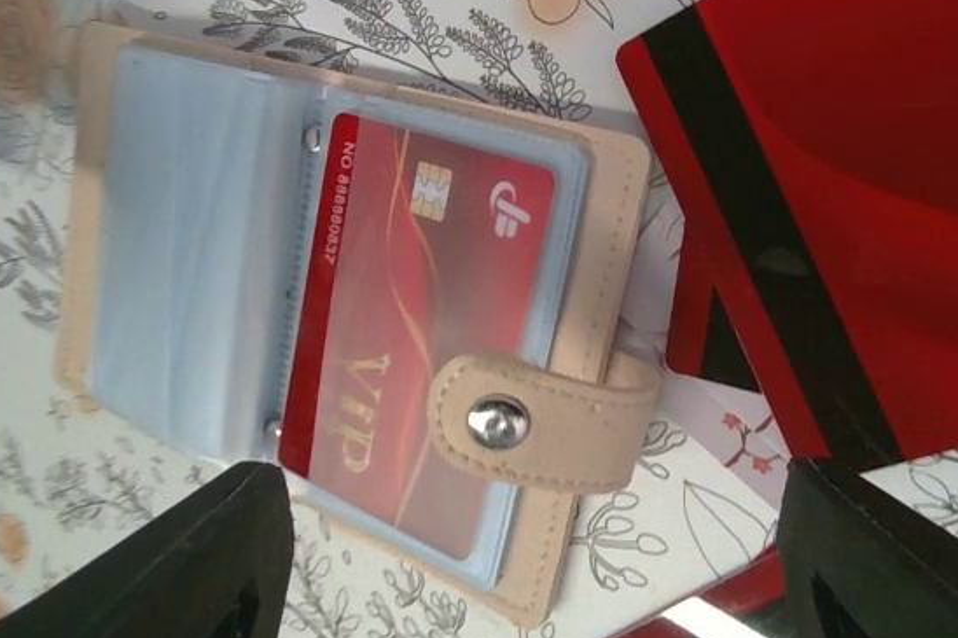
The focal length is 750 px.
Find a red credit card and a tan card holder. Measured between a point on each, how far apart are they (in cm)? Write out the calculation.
Red credit card: pixel (434, 205), depth ≈ 15.3 cm
Tan card holder: pixel (558, 450), depth ≈ 12.4 cm
Offset in the image plane ≈ 4.8 cm
Depth offset = 15.3 − 12.4 = 2.9 cm
Straight-line distance = √(offset in the image plane² + depth offset²) = √(4.8² + 2.9²) = 5.6 cm
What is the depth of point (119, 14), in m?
0.20
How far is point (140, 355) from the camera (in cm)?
18.9
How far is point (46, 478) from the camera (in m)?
0.24
